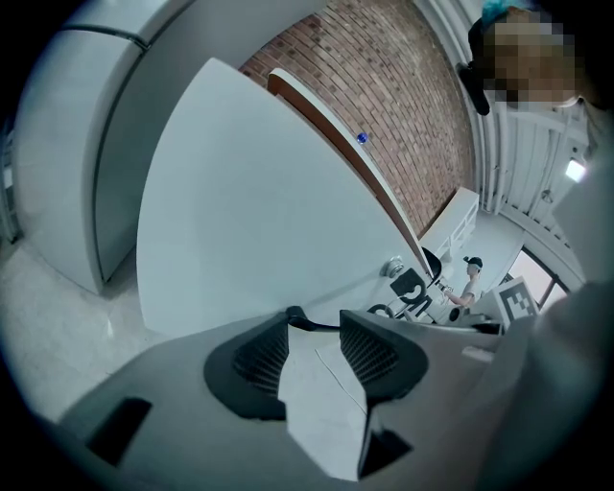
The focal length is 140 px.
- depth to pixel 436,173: 1.079 m
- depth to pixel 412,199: 1.167 m
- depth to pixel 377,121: 0.710 m
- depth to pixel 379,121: 0.713 m
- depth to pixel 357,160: 0.256 m
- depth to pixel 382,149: 0.826 m
